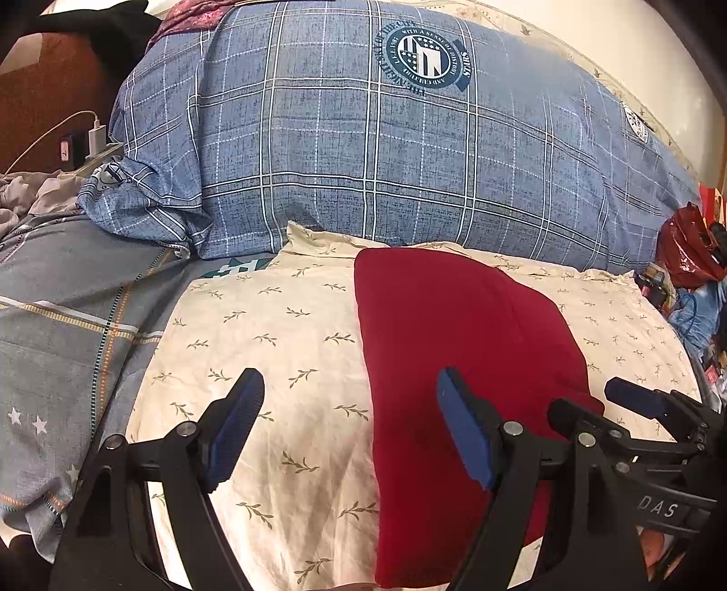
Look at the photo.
In camera coordinates, the spot at pixel x=163, y=389 has a depth of 197 mm.
Between the spot at pixel x=450, y=139 and the spot at pixel x=262, y=136, the distance is 271 mm.
Ranking the spot at pixel x=220, y=329 and the spot at pixel x=143, y=196 by depth, the farther comes out as the spot at pixel x=143, y=196.
The Euclidean distance from the spot at pixel x=163, y=389 to the spot at pixel x=143, y=196 measures 279 mm.
Of the spot at pixel x=262, y=136 and the spot at pixel x=418, y=498, the more remote from the camera is the spot at pixel x=262, y=136.
The depth of the spot at pixel x=450, y=139 is 346 mm.
